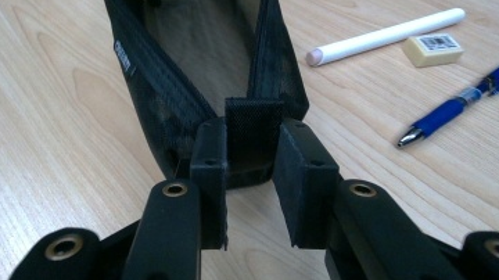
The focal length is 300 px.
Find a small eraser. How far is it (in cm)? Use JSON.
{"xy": [430, 50], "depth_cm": 21.7}
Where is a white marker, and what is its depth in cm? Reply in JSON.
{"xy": [333, 51], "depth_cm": 21.8}
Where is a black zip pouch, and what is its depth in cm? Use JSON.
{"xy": [204, 49], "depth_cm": 23.2}
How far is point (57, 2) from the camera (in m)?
0.27
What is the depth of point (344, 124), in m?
0.19
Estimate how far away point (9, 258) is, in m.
0.15
